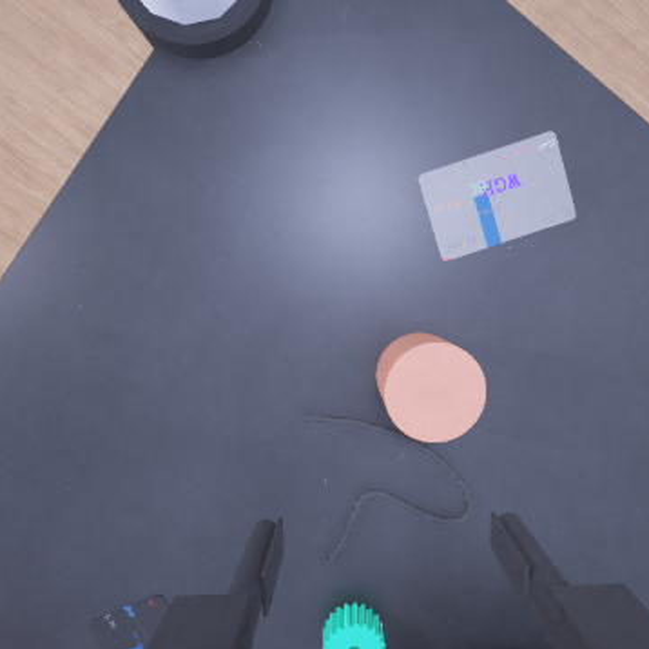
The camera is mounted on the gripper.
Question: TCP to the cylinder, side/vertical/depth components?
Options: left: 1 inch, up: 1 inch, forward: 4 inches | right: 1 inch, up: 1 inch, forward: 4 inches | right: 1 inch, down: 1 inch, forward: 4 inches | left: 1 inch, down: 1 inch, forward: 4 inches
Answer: right: 1 inch, up: 1 inch, forward: 4 inches

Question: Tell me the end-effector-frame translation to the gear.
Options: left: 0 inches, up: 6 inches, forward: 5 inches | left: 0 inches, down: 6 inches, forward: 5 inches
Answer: left: 0 inches, down: 6 inches, forward: 5 inches

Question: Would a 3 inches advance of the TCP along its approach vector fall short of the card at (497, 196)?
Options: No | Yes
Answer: Yes

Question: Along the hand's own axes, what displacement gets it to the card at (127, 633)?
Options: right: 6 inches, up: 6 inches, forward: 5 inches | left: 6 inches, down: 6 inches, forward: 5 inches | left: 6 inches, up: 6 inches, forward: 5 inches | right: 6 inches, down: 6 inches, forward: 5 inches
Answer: left: 6 inches, down: 6 inches, forward: 5 inches

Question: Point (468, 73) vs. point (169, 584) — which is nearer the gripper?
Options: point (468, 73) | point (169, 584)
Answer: point (169, 584)

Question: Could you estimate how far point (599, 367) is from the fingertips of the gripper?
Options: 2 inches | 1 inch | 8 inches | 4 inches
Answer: 8 inches

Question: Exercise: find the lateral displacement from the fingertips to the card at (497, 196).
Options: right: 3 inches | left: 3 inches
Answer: right: 3 inches

